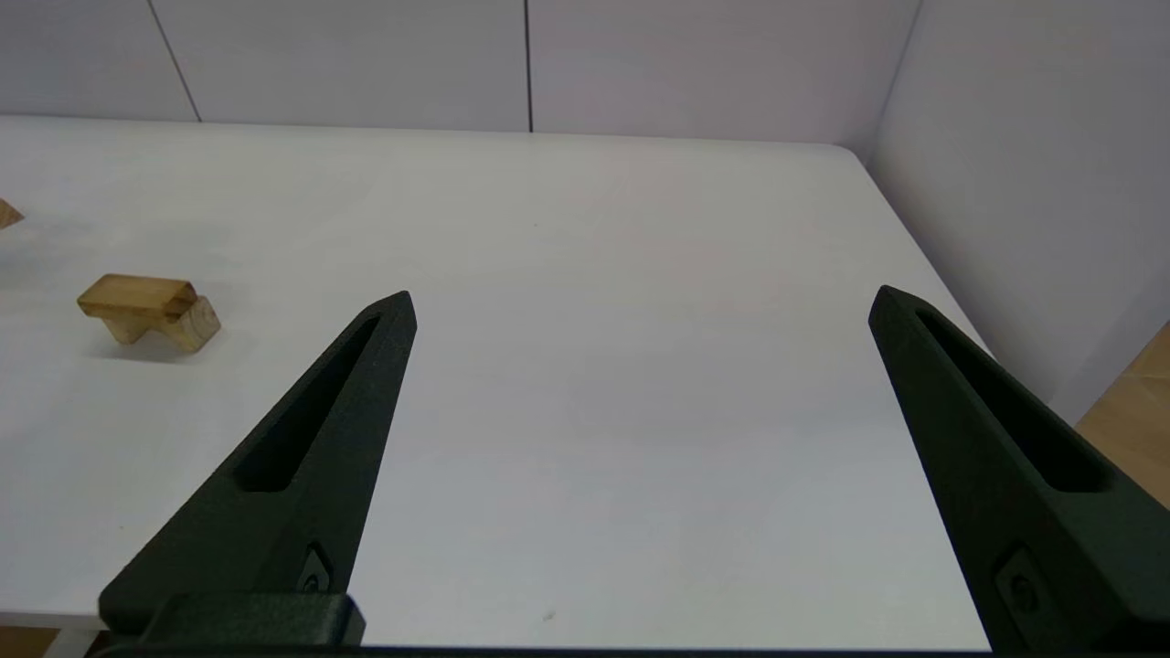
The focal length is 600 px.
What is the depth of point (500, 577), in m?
0.30
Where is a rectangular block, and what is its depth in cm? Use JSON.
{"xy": [138, 294], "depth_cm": 40.6}
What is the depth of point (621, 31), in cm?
59.3
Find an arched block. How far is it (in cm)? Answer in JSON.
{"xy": [187, 328], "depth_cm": 41.1}
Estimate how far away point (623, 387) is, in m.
0.40
